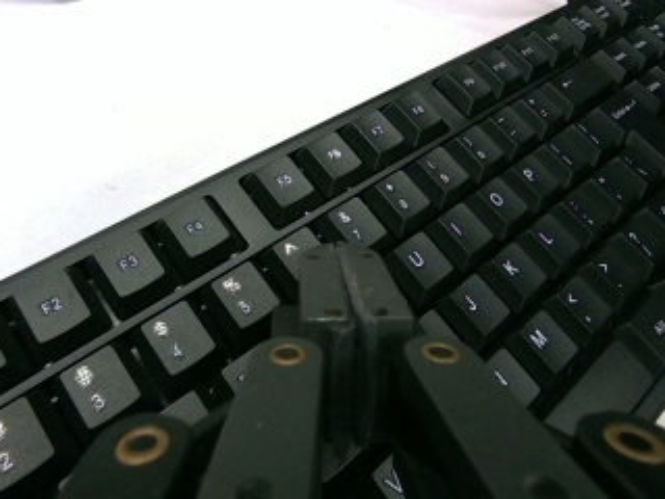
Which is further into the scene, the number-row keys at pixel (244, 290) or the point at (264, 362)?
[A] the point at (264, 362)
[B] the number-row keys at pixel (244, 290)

B

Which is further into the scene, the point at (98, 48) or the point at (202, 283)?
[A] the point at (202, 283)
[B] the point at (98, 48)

B

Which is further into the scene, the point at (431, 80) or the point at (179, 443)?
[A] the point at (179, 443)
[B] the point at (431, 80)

B

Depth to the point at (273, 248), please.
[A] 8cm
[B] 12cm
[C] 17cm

B

